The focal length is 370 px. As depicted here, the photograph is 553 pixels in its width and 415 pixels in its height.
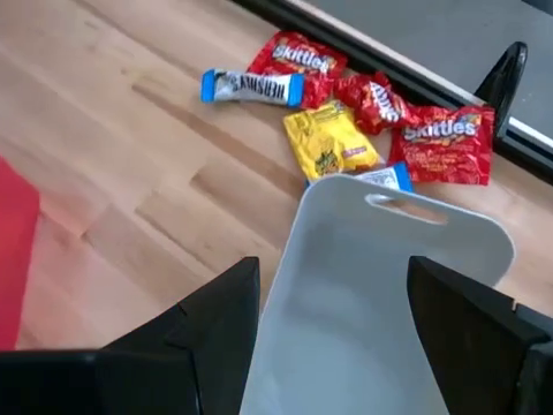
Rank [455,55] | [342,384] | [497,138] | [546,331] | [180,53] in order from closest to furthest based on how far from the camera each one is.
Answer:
[546,331]
[342,384]
[497,138]
[180,53]
[455,55]

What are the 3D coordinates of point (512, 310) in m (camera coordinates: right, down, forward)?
(0.045, 0.020, 0.067)

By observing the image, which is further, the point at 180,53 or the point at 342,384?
the point at 180,53

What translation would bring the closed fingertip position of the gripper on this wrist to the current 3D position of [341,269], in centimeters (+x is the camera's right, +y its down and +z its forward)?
(3.5, 3.2, 19.6)

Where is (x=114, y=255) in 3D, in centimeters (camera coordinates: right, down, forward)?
(-13.4, 4.0, 32.1)

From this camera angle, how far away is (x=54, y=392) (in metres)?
0.037

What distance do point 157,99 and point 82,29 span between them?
0.122 metres

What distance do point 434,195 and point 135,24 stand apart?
0.345 m

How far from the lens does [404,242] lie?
0.968 feet

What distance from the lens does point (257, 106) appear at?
0.356m

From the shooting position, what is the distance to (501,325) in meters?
0.062

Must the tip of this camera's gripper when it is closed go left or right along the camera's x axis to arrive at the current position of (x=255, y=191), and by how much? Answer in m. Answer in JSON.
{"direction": "left", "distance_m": 0.037}

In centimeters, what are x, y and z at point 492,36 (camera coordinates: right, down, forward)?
(84.1, -66.7, 137.8)

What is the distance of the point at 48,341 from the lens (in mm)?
303

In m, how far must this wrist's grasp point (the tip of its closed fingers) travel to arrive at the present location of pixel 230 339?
0.043

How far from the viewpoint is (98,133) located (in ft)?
1.175

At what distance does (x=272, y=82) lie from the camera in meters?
0.338

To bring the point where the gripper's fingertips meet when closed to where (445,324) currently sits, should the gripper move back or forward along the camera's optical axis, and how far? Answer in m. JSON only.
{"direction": "back", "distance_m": 0.028}

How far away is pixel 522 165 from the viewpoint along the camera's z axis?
31.6 cm

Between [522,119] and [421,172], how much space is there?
49.12 inches

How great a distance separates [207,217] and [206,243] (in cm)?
2.3

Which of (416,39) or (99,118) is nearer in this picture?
(99,118)

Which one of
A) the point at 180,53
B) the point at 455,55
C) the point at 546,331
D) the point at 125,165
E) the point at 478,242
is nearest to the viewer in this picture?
the point at 546,331

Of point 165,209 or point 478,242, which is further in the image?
point 165,209

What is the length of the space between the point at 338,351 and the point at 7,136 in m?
0.354

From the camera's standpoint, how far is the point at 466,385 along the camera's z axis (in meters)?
0.073
